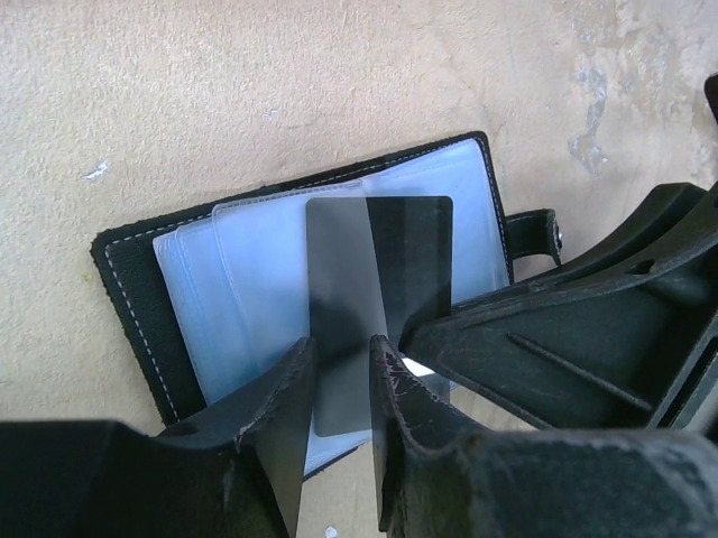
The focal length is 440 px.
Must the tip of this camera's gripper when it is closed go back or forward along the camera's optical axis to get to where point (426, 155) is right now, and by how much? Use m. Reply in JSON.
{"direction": "forward", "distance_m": 0.020}

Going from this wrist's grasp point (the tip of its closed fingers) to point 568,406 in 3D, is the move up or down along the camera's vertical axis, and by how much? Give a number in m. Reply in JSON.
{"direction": "down", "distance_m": 0.021}

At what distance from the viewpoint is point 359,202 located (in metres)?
0.148

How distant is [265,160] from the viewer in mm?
144

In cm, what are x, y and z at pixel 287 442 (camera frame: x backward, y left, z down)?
(-9.2, 1.6, 3.6)

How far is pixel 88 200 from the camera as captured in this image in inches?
4.67

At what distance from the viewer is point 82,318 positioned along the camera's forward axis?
0.395 ft

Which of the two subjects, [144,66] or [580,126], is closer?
[144,66]

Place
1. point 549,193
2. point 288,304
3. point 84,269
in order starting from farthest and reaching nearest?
point 549,193, point 288,304, point 84,269

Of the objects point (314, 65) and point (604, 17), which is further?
point (604, 17)

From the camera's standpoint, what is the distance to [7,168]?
109mm

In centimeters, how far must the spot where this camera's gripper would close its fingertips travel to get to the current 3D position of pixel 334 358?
1.0

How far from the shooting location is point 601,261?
0.161 metres

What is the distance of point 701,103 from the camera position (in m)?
0.307

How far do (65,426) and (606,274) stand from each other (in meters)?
0.154

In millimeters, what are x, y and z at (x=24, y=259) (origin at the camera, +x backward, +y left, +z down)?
(-112, 89, -3)

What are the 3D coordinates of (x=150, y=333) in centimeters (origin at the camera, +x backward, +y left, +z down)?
(-12.4, 6.1, 1.7)

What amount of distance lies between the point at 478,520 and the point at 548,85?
230 millimetres

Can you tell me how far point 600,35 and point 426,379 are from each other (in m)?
0.211

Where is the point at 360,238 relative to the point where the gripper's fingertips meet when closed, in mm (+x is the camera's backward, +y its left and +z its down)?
(-2, -7, -37)

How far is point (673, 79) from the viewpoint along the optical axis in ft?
0.928

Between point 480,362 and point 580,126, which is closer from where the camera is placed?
point 480,362

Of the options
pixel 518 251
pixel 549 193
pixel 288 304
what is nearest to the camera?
pixel 288 304

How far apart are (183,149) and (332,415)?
0.335ft

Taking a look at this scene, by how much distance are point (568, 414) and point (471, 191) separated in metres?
0.091

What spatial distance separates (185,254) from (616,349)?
138 mm

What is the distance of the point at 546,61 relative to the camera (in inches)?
8.44
